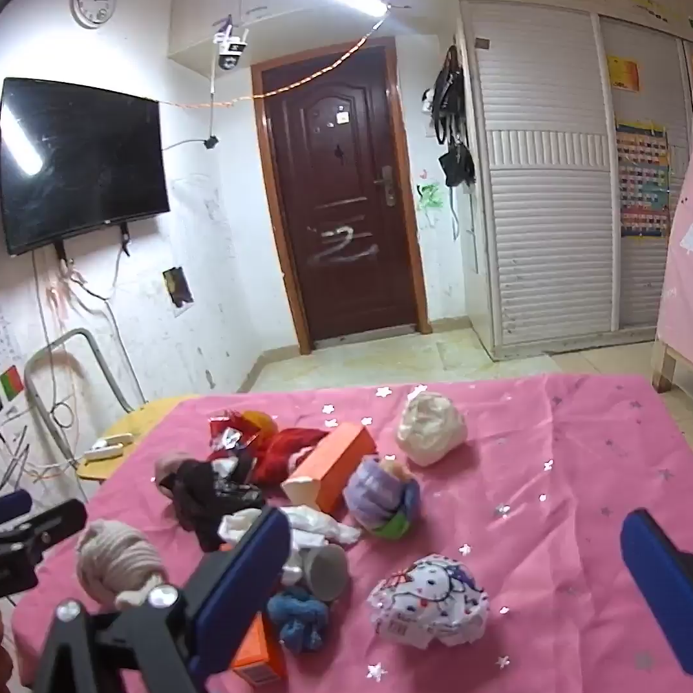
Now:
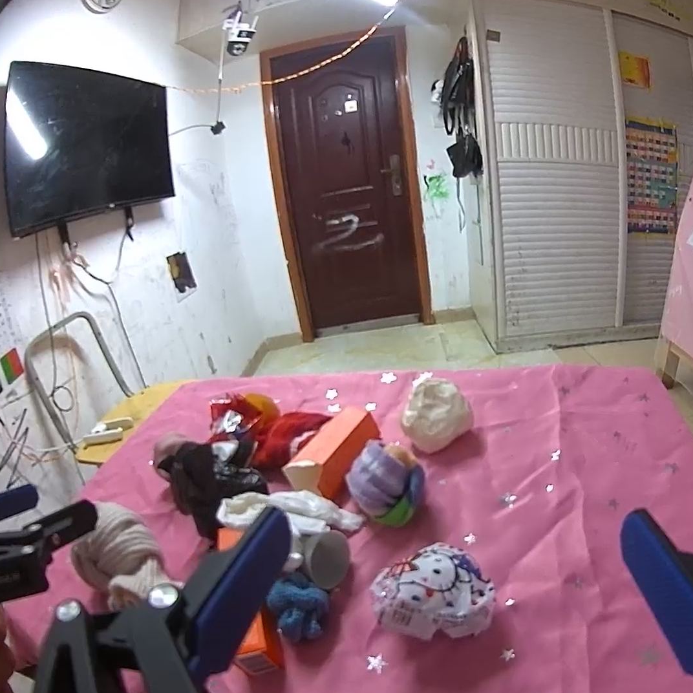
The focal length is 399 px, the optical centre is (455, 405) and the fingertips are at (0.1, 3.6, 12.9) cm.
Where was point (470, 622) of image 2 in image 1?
[465, 631]
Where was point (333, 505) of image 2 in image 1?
[331, 519]
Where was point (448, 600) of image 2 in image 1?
[442, 610]
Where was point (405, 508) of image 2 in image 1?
[400, 521]
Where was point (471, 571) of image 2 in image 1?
[465, 581]
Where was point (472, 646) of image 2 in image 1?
[468, 654]
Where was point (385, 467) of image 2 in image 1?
[380, 482]
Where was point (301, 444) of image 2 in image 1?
[299, 460]
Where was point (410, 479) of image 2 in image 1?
[405, 494]
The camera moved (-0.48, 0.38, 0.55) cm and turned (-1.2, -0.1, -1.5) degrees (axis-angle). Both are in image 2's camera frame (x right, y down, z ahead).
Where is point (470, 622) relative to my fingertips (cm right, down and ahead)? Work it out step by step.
Same point in image 1: (465, 631)
Lens distortion: too large to triangulate
Depth ~ 16.0 cm
Right of the camera ~ 0.7 cm
Down from the camera ~ 9.8 cm
From the fingertips = (right, down, depth) - fingertips = (0.7, 9.8, 16.0) - (0.1, 3.6, 12.9) = (0.6, 6.2, 3.1) cm
Would the fingertips close on that exact spot? no
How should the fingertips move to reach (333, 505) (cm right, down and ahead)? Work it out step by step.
Same point in image 1: (331, 519)
Lens distortion: small
With the camera's turn undone = (331, 519) rotated by (1.2, 0.1, 1.5) degrees = (330, 507)
Shift in x = 330 - 333 = -3 px, too small to triangulate
Depth ~ 24.0 cm
Right of the camera ~ -7.8 cm
Down from the camera ~ 6.4 cm
From the fingertips = (right, down, depth) - fingertips = (-7.8, 6.4, 24.0) - (0.1, 3.6, 12.9) = (-7.9, 2.8, 11.1) cm
Would the fingertips close on that exact spot? no
